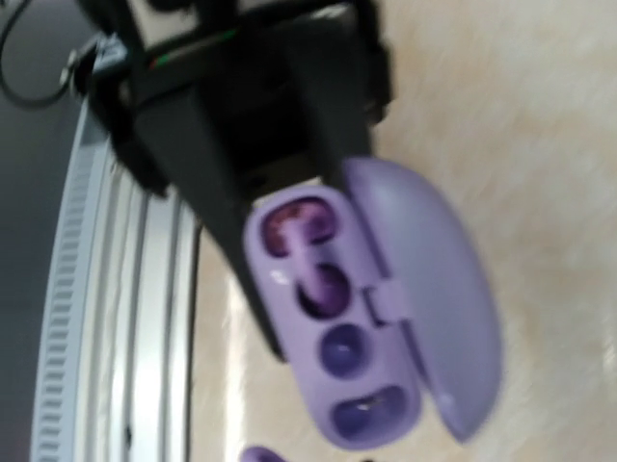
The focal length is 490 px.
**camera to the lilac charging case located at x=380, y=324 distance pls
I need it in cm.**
11.0 centimetres

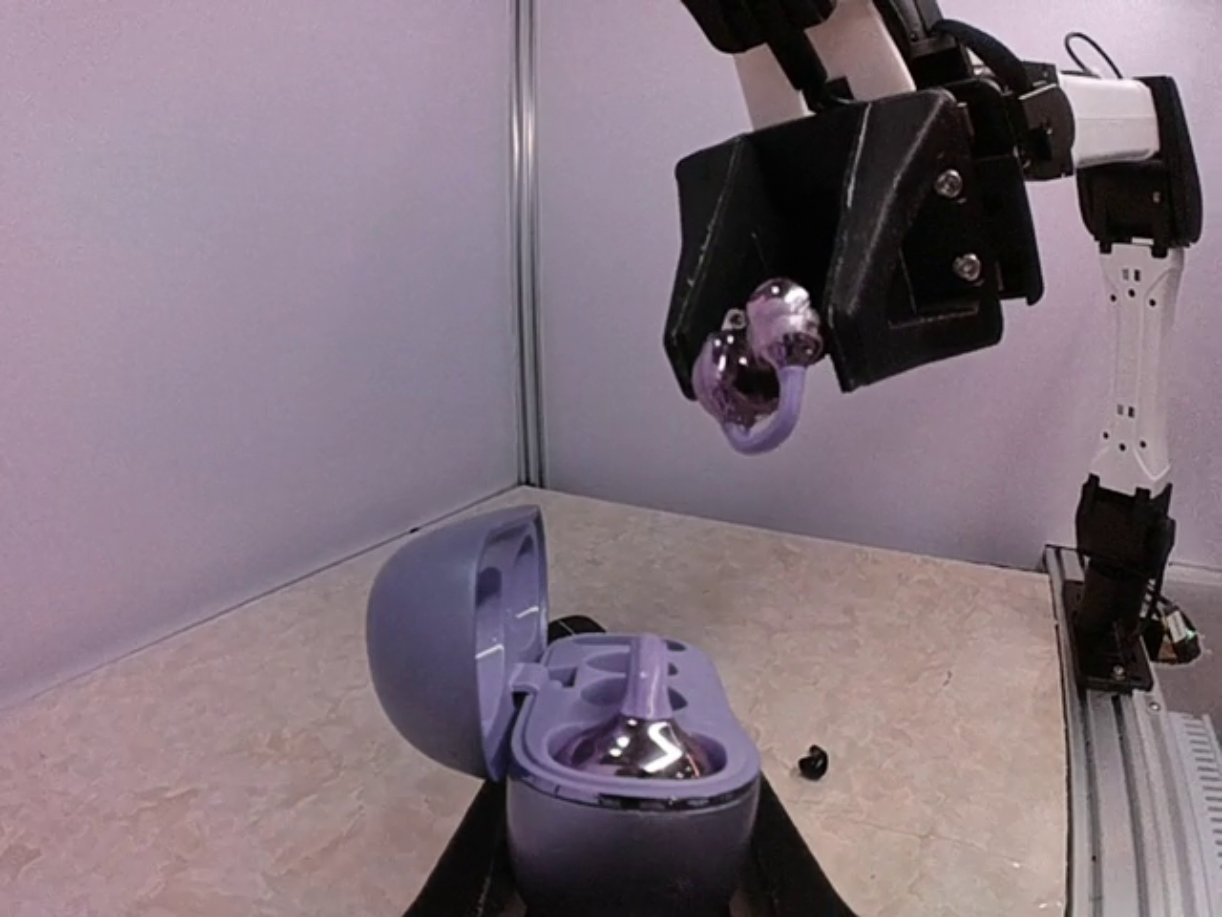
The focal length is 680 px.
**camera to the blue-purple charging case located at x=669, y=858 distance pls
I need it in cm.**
5.8 centimetres

